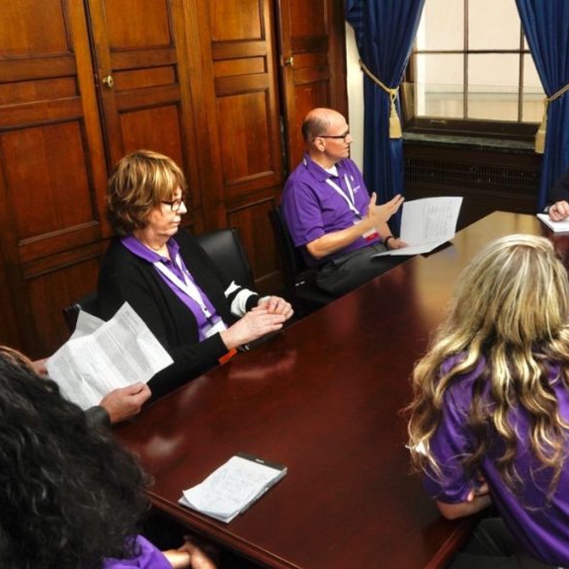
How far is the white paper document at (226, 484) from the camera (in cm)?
131.1
